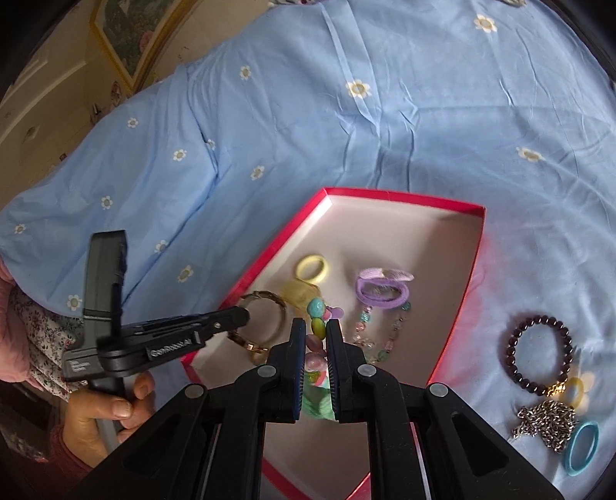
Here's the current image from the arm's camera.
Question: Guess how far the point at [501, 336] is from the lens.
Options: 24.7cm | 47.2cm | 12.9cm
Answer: 12.9cm

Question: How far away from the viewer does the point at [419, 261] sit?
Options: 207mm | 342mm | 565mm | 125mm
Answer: 207mm

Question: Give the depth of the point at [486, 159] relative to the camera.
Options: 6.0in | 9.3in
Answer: 9.3in

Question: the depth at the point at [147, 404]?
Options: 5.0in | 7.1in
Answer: 5.0in

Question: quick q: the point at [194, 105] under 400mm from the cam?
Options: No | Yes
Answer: No

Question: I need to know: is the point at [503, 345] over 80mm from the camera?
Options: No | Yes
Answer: Yes

